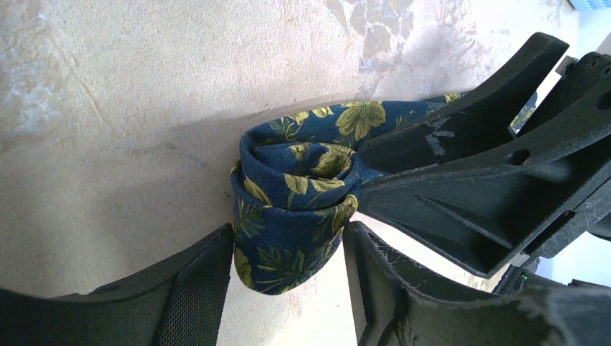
Does the gap between the lens and the spot at (x=388, y=230) exceed 60 cm? Write 1 for yes and 0 for no.
Answer: 0
Is the spot at (x=198, y=31) less than 6 cm out from the lens? Write 1 for yes and 0 for no.
Answer: 0
What distance is the spot at (x=366, y=45) from the camera at? [cm] Roughly is fine.
Answer: 20
At what distance from the camera does the spot at (x=21, y=116) appear? [cm] Roughly is fine.
Answer: 10
Tell me the distance between the camera and the spot at (x=394, y=137). [cm] Roughly is fine.
Answer: 19
The spot at (x=239, y=64) is how far from the camera? [cm] Roughly is fine.
Answer: 15
How far is the spot at (x=516, y=31) from where the picture was taken? [cm] Roughly is fine.
Answer: 35
how far apart the spot at (x=239, y=64) and the spot at (x=21, y=116)
[cm] Roughly is fine.
Answer: 8
